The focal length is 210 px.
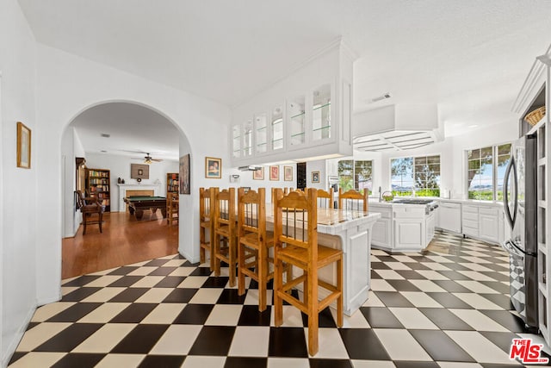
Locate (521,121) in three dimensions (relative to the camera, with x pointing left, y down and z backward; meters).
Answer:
(-2.57, -0.65, -2.17)

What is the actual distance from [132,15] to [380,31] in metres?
2.11

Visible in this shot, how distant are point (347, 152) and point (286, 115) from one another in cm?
93

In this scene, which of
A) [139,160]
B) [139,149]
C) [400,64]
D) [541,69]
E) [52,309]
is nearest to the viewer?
[541,69]

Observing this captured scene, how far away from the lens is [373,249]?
373 centimetres

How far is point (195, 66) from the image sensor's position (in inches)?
95.6

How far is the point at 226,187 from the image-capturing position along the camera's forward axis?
140 inches

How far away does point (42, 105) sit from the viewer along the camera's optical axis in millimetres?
2031

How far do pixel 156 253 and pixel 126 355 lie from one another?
2252 mm

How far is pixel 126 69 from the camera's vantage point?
2473mm

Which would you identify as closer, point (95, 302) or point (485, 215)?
point (95, 302)

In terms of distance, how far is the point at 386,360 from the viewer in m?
1.38

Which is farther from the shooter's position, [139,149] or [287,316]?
[139,149]

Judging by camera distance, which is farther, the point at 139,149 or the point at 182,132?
the point at 139,149

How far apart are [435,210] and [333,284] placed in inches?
155

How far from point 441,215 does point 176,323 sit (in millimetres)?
5835

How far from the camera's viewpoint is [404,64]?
2.37 metres

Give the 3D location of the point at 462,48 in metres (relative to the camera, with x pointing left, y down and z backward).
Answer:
(-1.87, -1.35, -2.08)

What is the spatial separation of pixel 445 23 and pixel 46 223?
409cm

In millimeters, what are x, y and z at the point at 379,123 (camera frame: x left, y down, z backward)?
(-1795, -1043, -3594)

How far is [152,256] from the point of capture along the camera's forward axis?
10.9 feet

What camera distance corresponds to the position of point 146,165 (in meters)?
9.66

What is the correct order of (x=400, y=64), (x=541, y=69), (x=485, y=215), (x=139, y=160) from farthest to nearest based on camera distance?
(x=139, y=160) → (x=485, y=215) → (x=400, y=64) → (x=541, y=69)
